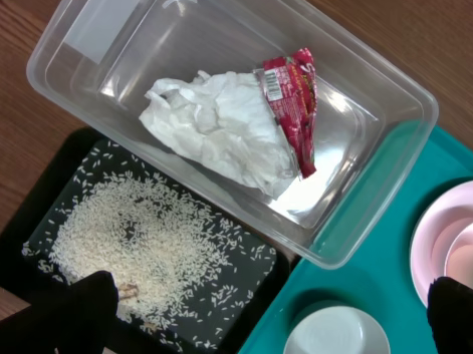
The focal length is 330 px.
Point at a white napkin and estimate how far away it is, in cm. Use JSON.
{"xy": [211, 121], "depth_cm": 34.0}
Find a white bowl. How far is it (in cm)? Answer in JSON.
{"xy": [338, 330], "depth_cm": 39.6}
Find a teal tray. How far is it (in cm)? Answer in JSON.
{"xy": [370, 284], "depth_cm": 40.2}
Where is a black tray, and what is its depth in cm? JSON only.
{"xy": [13, 272], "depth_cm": 35.5}
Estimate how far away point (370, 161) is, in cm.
38.4
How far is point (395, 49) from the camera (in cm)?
39.6
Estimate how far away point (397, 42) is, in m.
0.40
